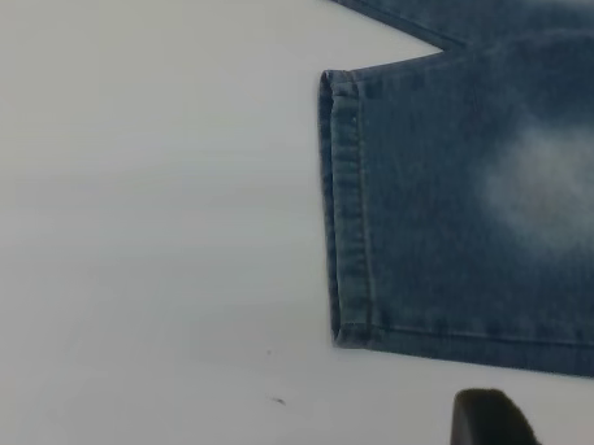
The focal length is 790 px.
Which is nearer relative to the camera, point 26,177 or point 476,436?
point 476,436

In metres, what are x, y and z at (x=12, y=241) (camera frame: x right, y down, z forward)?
(-0.147, 0.010, 0.409)

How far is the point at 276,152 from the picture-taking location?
0.443m

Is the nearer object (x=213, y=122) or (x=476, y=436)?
(x=476, y=436)

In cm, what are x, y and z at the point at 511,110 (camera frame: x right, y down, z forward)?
(12.1, -6.3, 45.9)

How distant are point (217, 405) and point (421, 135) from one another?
191mm

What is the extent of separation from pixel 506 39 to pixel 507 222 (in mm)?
135

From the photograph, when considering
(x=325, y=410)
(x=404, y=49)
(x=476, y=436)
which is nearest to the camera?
(x=476, y=436)

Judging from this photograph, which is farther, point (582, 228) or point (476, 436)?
point (582, 228)

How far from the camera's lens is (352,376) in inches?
14.45

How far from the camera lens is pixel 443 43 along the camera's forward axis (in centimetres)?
49.2

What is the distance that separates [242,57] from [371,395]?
22.7cm

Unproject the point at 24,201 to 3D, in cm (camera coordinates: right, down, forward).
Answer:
(-14.5, -1.1, 42.4)

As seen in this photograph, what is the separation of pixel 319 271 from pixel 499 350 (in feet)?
0.310

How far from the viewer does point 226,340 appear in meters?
0.377

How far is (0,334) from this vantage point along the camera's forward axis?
379 mm

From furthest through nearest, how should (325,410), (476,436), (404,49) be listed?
1. (404,49)
2. (325,410)
3. (476,436)

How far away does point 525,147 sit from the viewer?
0.444 metres

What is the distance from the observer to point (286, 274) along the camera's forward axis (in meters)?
0.399

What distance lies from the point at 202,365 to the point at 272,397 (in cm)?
3.7

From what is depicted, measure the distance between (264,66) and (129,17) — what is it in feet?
0.316

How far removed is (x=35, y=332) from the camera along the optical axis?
37.9cm

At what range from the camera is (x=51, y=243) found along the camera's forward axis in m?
0.409
